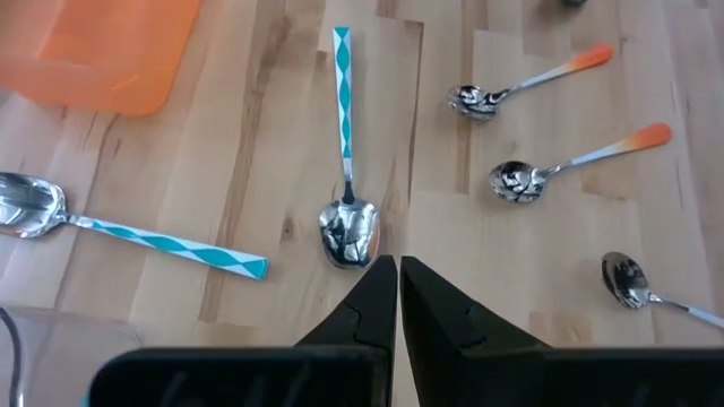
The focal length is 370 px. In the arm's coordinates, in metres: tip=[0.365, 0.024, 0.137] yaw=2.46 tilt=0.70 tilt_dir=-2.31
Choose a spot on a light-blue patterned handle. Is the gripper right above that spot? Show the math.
Light-blue patterned handle: at (345, 148)
Where the gripper would land: (372, 309)
Offset right in the image ~ -0.019 m
Offset up in the image ~ 0.114 m
Image right, in the arm's axes = (cos(yaw), sin(yaw)) = (cos(2.46), sin(2.46)) = (-0.777, 0.630)
Image up, in the arm's axes = (-sin(yaw), cos(yaw)) = (-0.630, -0.777)
Move = offset right * image right + offset up * image up = -0.019 * (-0.777, 0.630) + 0.114 * (-0.630, -0.777) = (-0.057, -0.101) m
Target = tip + move = (0.365, 0.024) + (-0.057, -0.101) = (0.308, -0.077) m
Distance to move = sqrt((-0.057)**2 + (-0.101)**2) = 0.116 m
Lined up (within 0.02 m)? 0.116 >= 0.02, so no
